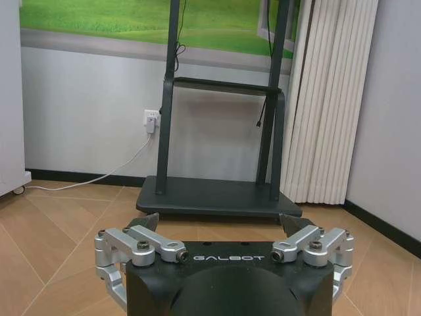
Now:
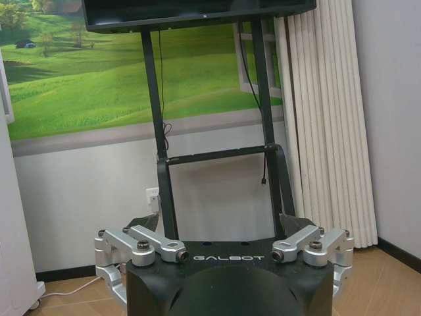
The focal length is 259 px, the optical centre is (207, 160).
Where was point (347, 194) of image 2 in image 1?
[330, 153]
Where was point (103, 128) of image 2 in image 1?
[115, 38]
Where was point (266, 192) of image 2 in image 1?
[257, 139]
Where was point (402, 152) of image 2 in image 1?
[389, 121]
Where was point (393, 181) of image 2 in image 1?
[373, 147]
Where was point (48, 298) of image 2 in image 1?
[32, 189]
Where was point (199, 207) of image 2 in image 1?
[192, 138]
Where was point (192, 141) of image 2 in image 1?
[199, 74]
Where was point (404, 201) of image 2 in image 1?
[378, 166]
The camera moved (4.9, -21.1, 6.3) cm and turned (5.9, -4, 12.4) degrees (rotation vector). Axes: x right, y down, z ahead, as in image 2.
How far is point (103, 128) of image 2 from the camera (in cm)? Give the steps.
In image 1: (115, 38)
Lens distortion: small
Corrected for the turn = (115, 38) rotated by (-5.9, 4, -12.4) degrees = (118, 90)
Shift in y = 90 - 128 = -38 px
Pixels from centre = 90 - 160 = -70 px
Depth = (focal length · move down - pixels from centre · move ahead) / shift = (259 · (-21.1) - (-70) · 6.3) / (-38) = (-5464.9 - (-441)) / (-38) = -5023.9 / (-38) = 132.2 cm
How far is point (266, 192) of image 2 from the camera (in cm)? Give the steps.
In image 1: (257, 139)
Lens distortion: small
Corrected for the turn = (257, 139) rotated by (-5.9, 4, -12.4) degrees = (273, 153)
Shift in y = 153 - 192 = -39 px
Pixels from centre = 153 - 160 = -7 px
Depth = (focal length · move down - pixels from centre · move ahead) / shift = (259 · (-21.1) - (-7) · 6.3) / (-39) = (-5464.9 - (-44.1)) / (-39) = -5420.8 / (-39) = 139.0 cm
